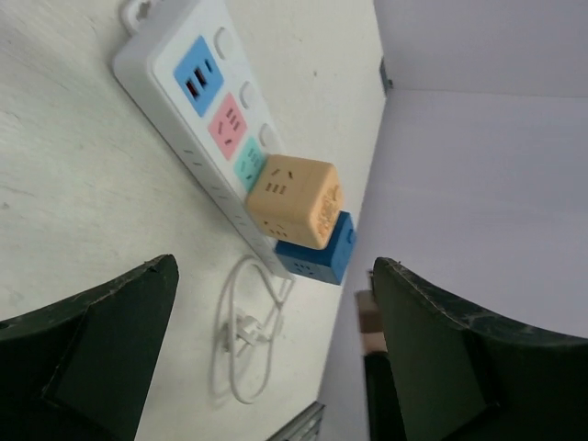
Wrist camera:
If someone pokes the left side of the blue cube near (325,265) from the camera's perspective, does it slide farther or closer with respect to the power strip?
farther

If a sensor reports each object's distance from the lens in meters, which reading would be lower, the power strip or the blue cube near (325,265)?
the power strip

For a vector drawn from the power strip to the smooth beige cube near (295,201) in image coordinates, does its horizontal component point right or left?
right

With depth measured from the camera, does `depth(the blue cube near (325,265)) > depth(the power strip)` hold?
yes

